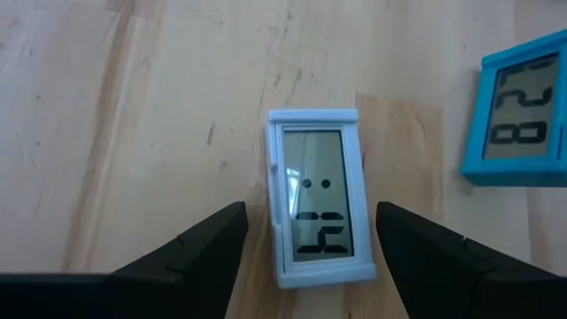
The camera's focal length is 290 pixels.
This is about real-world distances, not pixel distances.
Straight-line distance, point x=358, y=127 to point x=298, y=220: 2.0 inches.
The distance between the camera and point x=195, y=107 comes out to 4.5 inches.
Point x=358, y=127 has a depth from the camera of 4.9 inches.
The camera sees point x=324, y=161 at a depth of 4.1 inches.
